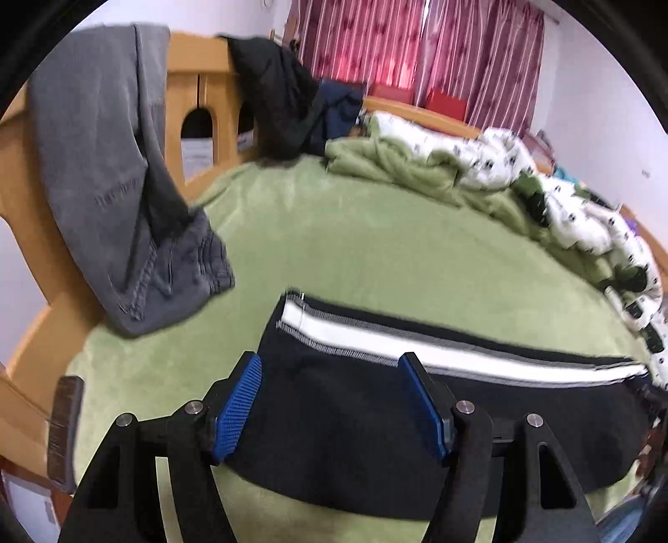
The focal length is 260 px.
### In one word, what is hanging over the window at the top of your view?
Curtains

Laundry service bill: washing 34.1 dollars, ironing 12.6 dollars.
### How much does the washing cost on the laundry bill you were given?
The washing costs 34.1 dollars.

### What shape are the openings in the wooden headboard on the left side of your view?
The openings in the headboard have rounded, arched tops.

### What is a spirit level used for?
Checking if a surface is level

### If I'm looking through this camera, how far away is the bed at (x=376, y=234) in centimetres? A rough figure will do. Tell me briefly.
It's 49 centimetres away.

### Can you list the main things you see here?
Bed, clothes, blanket, brush, curtains, gripper fingers

